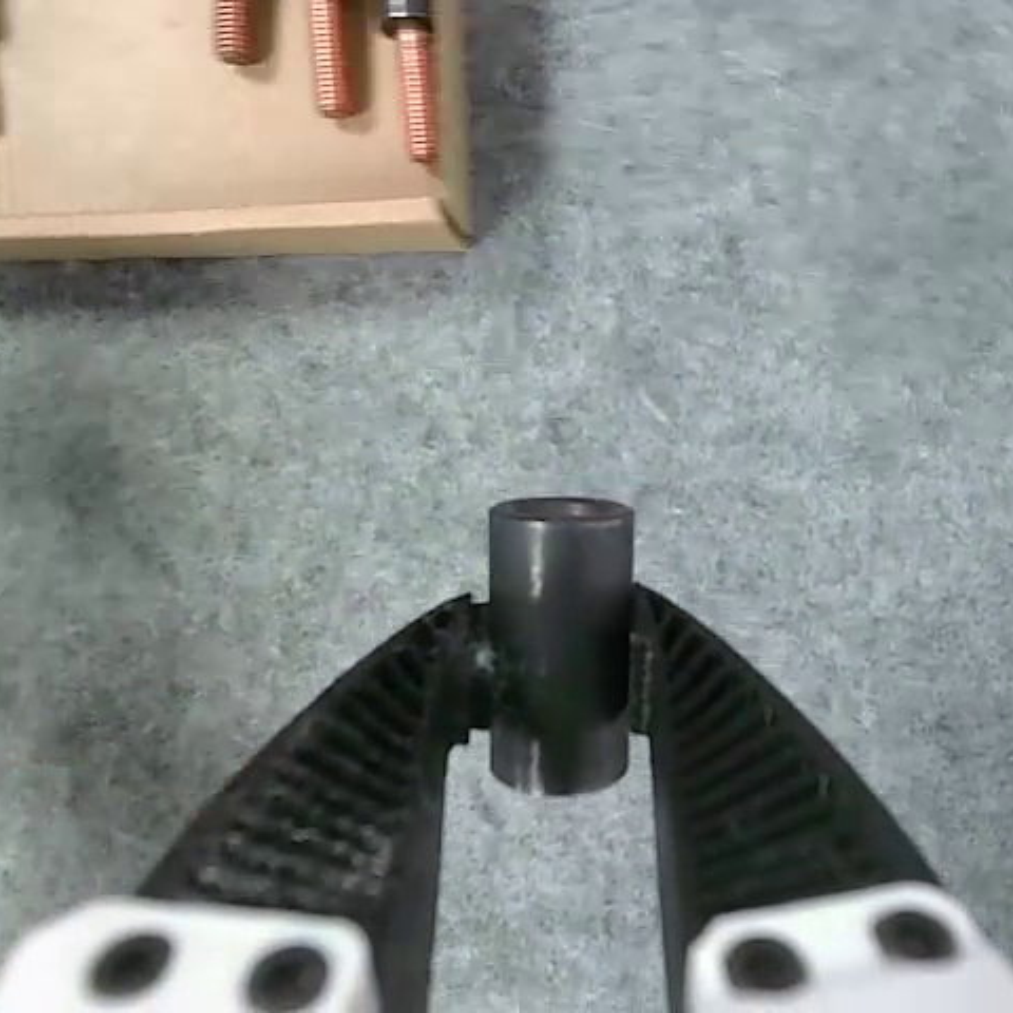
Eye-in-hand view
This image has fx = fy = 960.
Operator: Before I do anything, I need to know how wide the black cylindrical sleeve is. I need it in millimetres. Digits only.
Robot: 19
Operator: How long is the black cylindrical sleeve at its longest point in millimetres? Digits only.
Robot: 39
